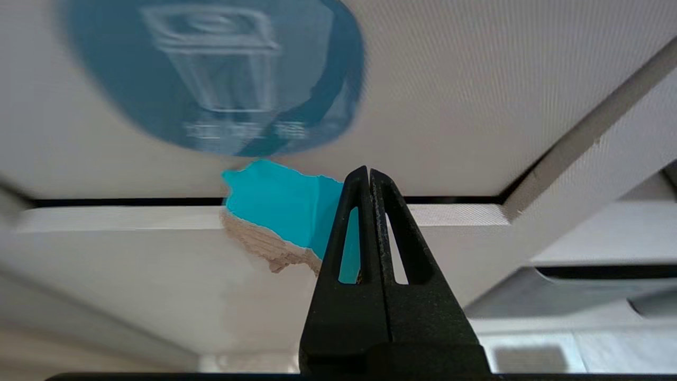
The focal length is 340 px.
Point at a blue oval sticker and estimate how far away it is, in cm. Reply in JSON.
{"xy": [229, 73], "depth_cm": 12.1}
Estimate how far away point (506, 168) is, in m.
0.20
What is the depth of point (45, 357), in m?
0.30
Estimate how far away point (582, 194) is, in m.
0.20
